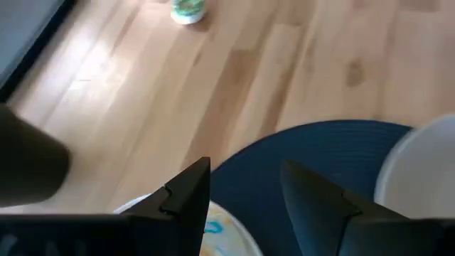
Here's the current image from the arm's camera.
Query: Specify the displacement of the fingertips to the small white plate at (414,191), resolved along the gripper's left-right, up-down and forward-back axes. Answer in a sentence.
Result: Move the gripper 15 cm right, 6 cm down and 7 cm forward.
